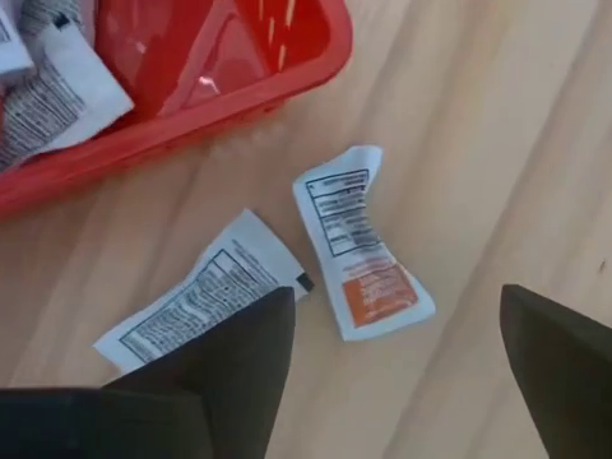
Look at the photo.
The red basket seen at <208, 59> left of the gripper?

yep

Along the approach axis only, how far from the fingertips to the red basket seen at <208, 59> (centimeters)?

3.7 cm

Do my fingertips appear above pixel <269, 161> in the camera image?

nope

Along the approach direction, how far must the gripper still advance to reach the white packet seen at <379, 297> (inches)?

0.7 in

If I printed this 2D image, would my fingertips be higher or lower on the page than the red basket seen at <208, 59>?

lower

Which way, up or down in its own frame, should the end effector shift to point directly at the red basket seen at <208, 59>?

up

